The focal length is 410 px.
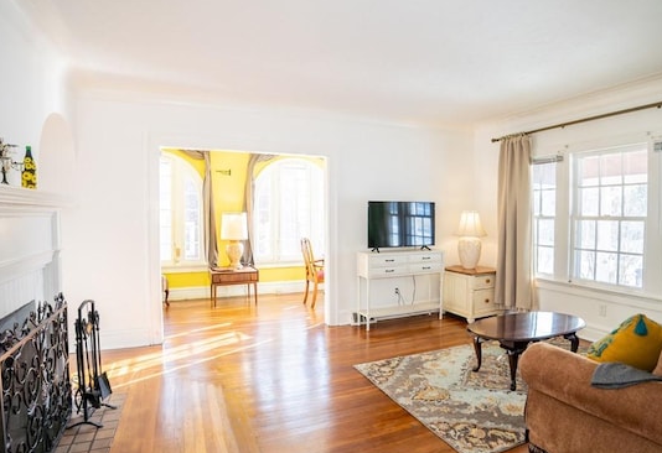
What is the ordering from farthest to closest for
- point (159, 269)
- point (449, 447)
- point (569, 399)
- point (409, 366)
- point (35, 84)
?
point (159, 269), point (409, 366), point (35, 84), point (449, 447), point (569, 399)

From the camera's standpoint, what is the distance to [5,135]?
7.64ft

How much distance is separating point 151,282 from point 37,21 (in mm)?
2550

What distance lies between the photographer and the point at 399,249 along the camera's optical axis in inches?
209

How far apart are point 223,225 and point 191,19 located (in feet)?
13.3

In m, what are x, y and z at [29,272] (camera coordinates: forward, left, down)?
(2.63, 1.88, 0.29)

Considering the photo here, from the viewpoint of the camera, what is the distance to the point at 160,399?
123 inches

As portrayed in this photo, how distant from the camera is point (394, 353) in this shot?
4009mm

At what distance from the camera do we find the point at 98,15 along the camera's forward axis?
101 inches

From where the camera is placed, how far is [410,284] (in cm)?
544

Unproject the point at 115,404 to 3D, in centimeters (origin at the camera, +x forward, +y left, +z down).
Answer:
(302, 155, 129)

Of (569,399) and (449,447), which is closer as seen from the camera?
(569,399)

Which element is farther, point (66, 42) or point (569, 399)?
point (66, 42)

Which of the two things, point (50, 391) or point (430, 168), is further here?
point (430, 168)

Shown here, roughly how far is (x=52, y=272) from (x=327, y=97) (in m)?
2.85

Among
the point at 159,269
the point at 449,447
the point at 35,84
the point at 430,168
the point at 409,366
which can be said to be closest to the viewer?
the point at 449,447

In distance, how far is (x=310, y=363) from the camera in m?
3.82

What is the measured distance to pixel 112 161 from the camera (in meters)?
4.19

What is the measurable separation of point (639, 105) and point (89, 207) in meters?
5.45

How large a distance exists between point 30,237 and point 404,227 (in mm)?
3807

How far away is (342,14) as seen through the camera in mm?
2458

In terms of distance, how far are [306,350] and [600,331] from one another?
3.09 meters

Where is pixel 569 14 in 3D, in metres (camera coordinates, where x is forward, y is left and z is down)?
(2.42, -1.47, -1.31)
